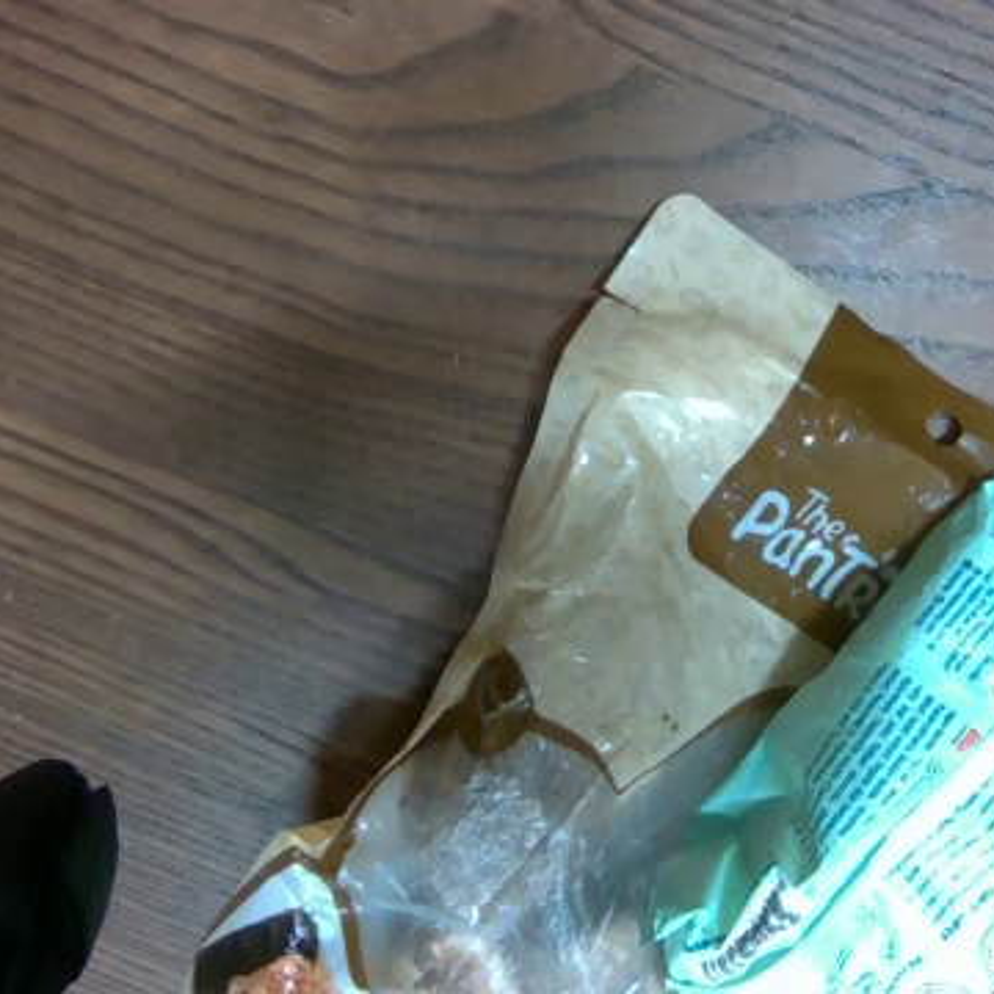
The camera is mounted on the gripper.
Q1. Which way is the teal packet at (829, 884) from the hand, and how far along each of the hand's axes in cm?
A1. Right by 5.9 cm, then down by 7.0 cm, then forward by 5.1 cm

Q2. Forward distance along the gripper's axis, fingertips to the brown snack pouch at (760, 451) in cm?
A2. 9.8 cm

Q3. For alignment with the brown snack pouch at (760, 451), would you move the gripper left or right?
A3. Right

